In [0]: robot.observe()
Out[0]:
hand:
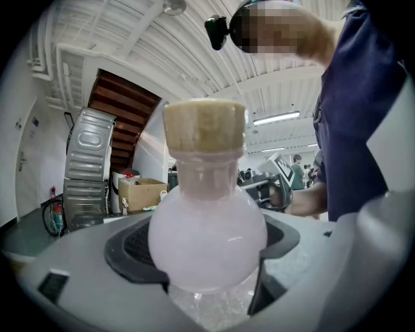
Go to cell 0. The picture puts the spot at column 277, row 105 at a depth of 6.6 feet.
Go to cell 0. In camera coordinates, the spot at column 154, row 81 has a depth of 3.8 feet.
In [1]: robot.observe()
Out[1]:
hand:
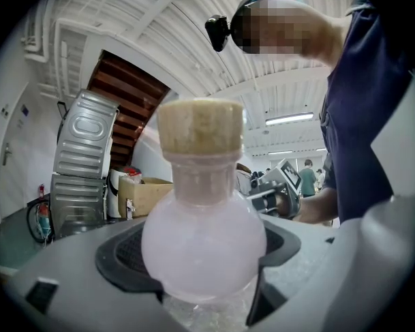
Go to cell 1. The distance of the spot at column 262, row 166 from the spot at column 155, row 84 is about 17.9 feet.
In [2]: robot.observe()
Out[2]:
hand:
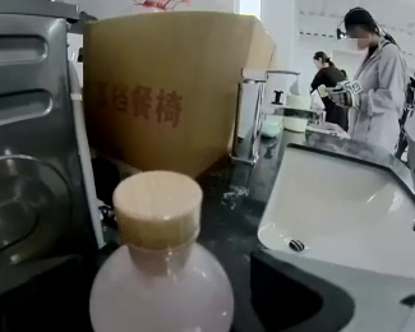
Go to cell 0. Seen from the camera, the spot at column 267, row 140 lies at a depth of 14.8 feet.
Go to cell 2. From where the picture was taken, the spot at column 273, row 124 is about 2.0 feet away.
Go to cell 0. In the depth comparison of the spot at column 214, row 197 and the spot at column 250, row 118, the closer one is the spot at column 214, row 197.
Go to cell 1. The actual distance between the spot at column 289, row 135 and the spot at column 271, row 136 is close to 2.7 feet.
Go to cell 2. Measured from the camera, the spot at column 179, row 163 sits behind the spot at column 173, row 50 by 0.4 feet.
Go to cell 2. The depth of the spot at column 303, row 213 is 1.2 feet.
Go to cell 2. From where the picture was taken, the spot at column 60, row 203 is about 1.1 feet away.
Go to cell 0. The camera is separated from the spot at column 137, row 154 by 7.6 feet.
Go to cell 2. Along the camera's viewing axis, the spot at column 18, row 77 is 0.7 feet out.
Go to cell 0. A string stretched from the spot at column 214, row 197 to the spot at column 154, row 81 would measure 6.2 feet.
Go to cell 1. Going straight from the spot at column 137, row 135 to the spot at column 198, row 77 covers 5.7 feet.
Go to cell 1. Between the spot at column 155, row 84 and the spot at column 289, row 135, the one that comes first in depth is the spot at column 155, row 84.
